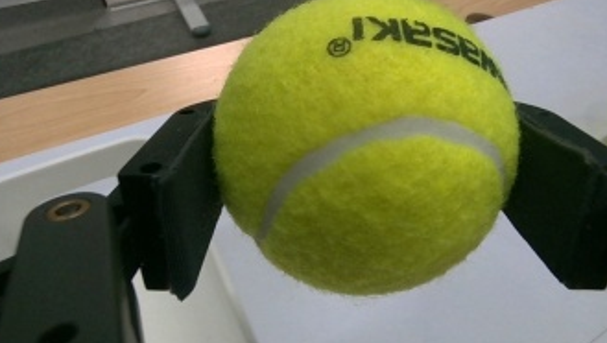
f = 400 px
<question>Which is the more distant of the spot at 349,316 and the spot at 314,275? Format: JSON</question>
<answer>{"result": "spot at 349,316"}</answer>
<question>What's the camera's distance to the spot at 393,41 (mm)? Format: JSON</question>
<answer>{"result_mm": 74}</answer>
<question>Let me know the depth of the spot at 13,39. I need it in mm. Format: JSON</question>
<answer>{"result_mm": 1460}</answer>
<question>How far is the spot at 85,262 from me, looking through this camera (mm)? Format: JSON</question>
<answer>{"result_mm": 64}</answer>
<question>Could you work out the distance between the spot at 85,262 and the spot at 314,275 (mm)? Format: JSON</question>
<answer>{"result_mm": 43}</answer>
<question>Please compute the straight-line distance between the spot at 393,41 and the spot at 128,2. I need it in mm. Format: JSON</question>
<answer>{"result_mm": 1843}</answer>
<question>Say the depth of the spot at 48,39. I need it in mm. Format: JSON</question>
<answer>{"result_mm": 1471}</answer>
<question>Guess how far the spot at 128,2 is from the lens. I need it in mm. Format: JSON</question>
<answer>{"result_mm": 1638}</answer>
